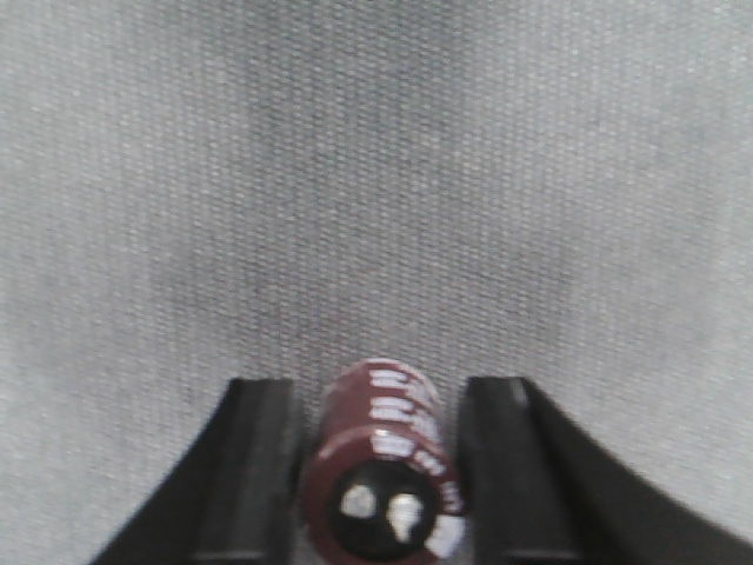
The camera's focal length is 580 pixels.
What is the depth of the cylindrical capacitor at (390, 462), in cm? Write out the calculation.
True span ≈ 2.2 cm
Edges: (311, 462), (451, 462)
Apparent span = 451 - 311 = 140 px
Distance from the camera = focal length · true span / apparent span = 580 · 2.2 / 140 = 9.1 cm
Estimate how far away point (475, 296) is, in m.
0.130
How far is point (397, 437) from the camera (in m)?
0.091
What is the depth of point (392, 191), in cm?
12.6
